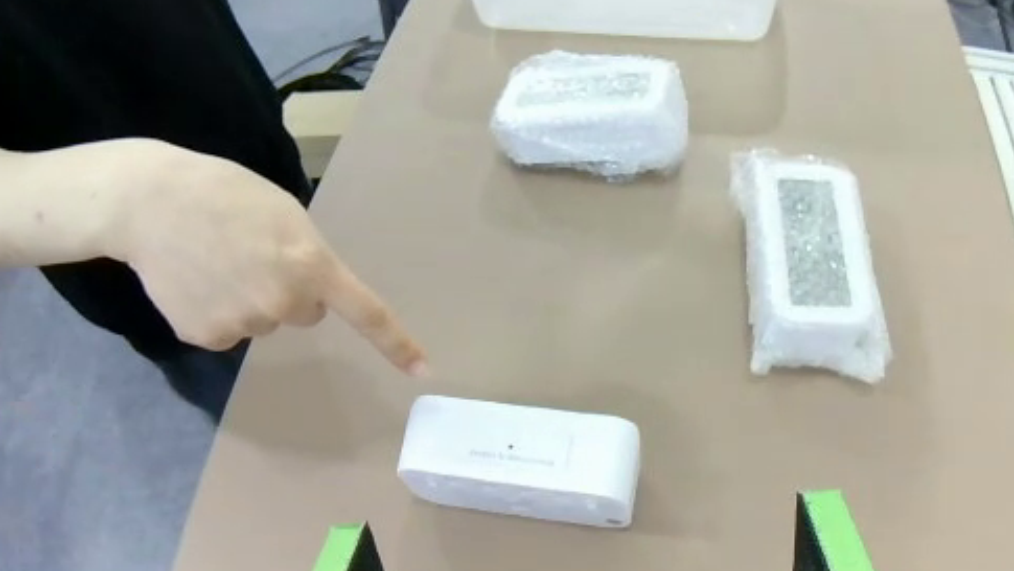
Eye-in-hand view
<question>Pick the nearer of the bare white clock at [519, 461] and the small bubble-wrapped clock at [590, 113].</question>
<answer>the bare white clock</answer>
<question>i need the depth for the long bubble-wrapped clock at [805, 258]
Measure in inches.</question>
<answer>19.2 in</answer>
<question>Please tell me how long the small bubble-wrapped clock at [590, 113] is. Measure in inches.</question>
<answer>6.0 in</answer>
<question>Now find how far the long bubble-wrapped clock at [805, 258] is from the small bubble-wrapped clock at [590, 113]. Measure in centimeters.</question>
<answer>19.7 cm</answer>
